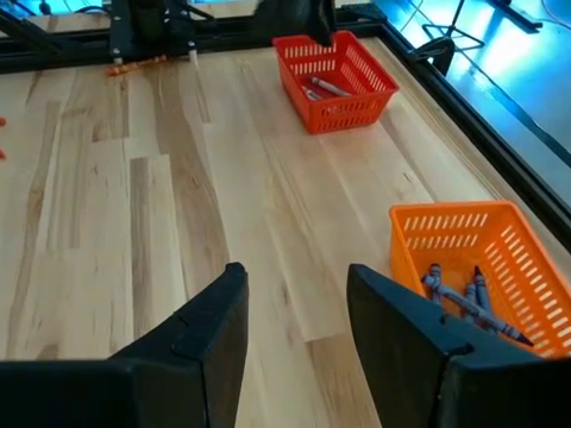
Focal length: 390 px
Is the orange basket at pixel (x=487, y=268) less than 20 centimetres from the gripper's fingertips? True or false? false
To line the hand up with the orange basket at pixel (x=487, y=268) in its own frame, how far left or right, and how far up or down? right: 18.8 centimetres, down: 11.3 centimetres
